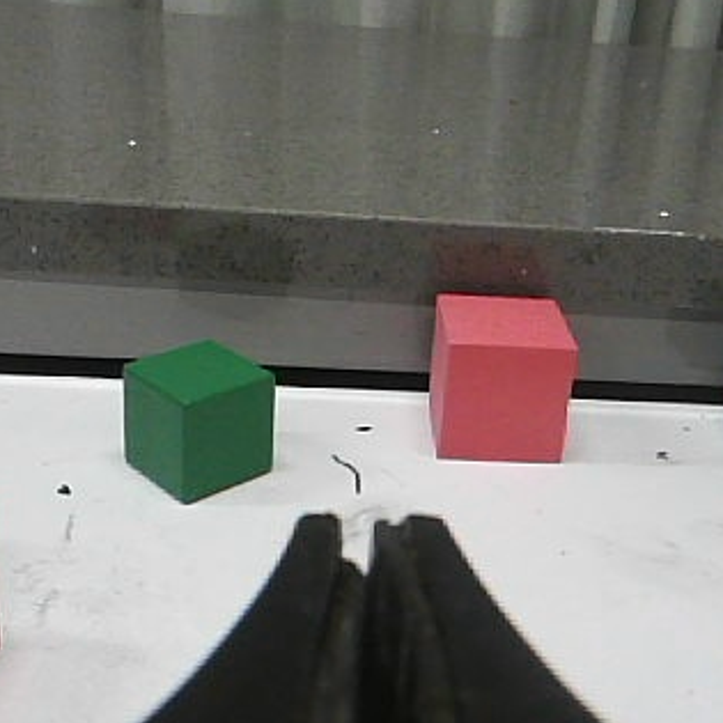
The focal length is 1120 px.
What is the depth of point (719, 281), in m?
0.575
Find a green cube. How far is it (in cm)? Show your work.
Position in the image: (200, 402)
Edges: (199, 343), (199, 496)
Size in the image = 496 - 343 = 153 px
True size ≈ 7.0 cm
Depth = focal length * true size / size in the image = 1120 * 7.0 / 153 = 51.2 cm
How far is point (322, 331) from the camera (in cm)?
58.7
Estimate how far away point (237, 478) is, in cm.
49.6
